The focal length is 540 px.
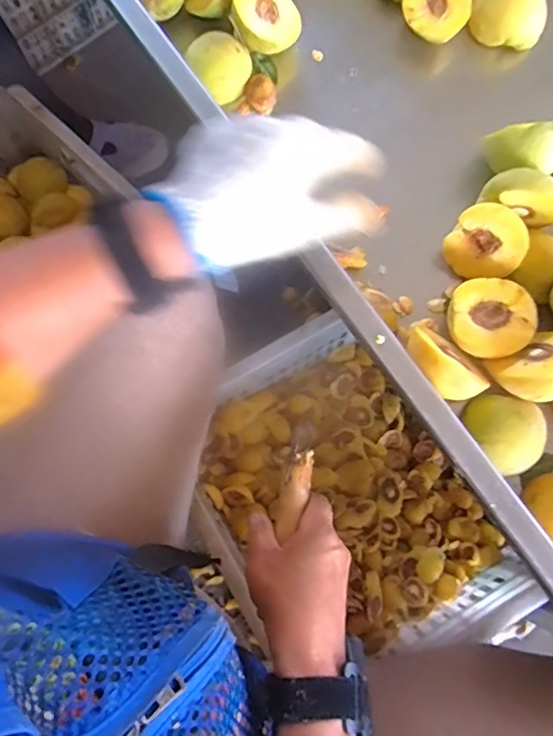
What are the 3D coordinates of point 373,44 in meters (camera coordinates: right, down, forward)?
(0.097, -0.324, 0.542)

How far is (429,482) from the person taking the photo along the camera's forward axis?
667 millimetres

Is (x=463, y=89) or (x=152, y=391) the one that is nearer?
(x=152, y=391)

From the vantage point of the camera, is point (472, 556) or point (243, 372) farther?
point (472, 556)

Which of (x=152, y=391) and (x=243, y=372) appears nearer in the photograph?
(x=152, y=391)

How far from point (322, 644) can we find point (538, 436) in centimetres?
21.8

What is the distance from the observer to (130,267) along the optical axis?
0.939 feet

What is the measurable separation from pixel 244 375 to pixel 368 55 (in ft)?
1.133

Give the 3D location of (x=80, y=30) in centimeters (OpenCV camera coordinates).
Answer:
(-34.0, -58.6, 94.1)

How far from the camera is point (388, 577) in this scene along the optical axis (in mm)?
620

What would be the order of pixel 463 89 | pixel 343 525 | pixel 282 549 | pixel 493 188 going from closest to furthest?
pixel 282 549 < pixel 493 188 < pixel 463 89 < pixel 343 525

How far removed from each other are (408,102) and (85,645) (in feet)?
1.576

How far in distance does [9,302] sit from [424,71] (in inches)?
18.14

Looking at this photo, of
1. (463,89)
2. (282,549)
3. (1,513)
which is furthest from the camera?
(463,89)

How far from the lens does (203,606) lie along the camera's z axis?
1.047 feet

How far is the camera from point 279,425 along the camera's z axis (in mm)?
657

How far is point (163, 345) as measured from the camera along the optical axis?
41.6cm

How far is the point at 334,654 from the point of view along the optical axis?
1.042ft

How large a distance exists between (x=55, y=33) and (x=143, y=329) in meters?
0.792

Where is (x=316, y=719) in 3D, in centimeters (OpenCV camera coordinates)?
(2.2, 19.5, 30.0)

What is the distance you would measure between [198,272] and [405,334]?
0.706 ft

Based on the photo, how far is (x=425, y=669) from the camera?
1.457 feet

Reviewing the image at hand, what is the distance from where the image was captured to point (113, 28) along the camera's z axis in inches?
37.54
